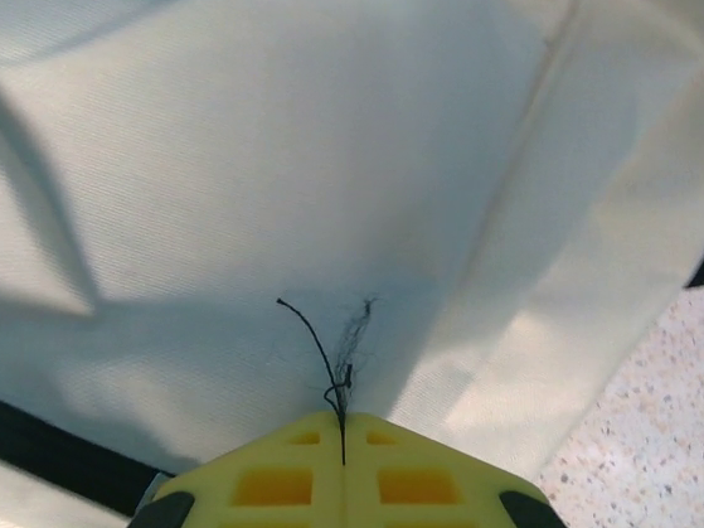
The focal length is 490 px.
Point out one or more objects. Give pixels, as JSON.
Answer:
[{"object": "bag", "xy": [247, 139]}]

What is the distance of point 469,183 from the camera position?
0.133m

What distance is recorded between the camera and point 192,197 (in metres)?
0.115

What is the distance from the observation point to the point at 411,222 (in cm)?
12.9

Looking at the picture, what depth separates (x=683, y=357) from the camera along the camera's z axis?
22.7 centimetres

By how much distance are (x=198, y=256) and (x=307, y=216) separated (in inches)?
1.11

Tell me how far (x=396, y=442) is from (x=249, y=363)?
0.162 ft

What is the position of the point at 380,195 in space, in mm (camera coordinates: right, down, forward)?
(7, -17, 126)

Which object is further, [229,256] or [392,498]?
[229,256]

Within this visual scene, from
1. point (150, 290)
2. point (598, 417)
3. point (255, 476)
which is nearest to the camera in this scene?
point (255, 476)

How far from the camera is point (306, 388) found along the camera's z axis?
119mm

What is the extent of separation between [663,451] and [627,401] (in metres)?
0.031

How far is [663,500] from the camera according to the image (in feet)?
0.771

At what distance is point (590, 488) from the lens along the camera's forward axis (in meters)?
0.231

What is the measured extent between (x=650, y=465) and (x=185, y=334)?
8.90 inches

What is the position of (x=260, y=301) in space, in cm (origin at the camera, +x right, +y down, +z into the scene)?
(-2.2, 0.9, 11.9)

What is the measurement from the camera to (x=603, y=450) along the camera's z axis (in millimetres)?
229

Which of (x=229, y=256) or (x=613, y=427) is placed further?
(x=613, y=427)
